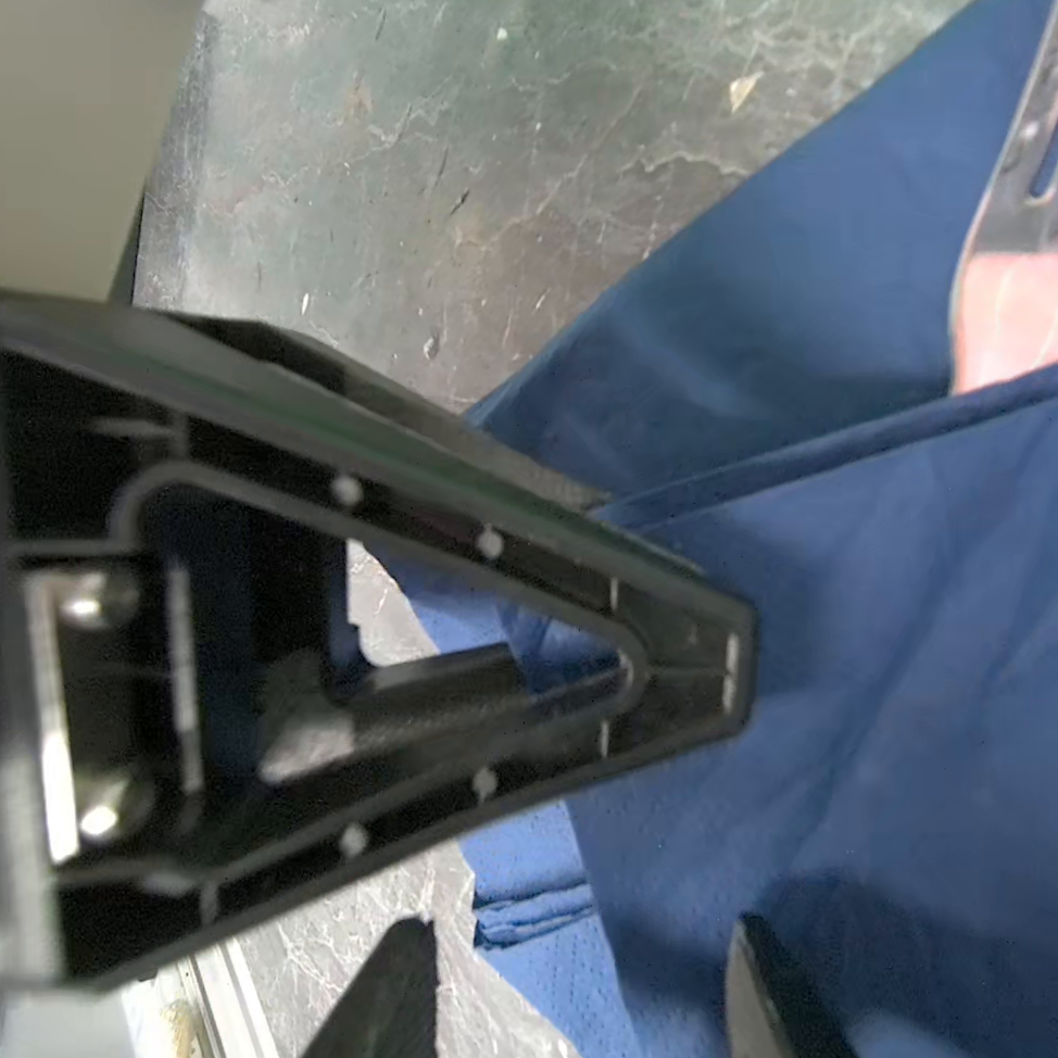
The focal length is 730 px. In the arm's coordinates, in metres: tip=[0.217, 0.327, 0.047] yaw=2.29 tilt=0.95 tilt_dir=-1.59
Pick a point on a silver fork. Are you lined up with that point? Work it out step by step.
Silver fork: pixel (1028, 221)
Spot straight below the gripper: (662, 929)
Error right in the image: about 0.049 m
Error up in the image: about 0.088 m
Image right, in the arm's axes = (cos(yaw), sin(yaw)) = (cos(2.29), sin(2.29)) = (-0.659, 0.752)
Image up, in the arm's axes = (-sin(yaw), cos(yaw)) = (-0.752, -0.659)
Move = error right * image right + error up * image up = 0.049 * (-0.659, 0.752) + 0.088 * (-0.752, -0.659) = (-0.098, -0.021) m
New position = tip + move = (0.217, 0.327) + (-0.098, -0.021) = (0.119, 0.306) m
Distance to move = sqrt((-0.098)^2 + (-0.021)^2) = 0.100 m
Lined up (within 0.02 m)? 0.100 >= 0.02, so no
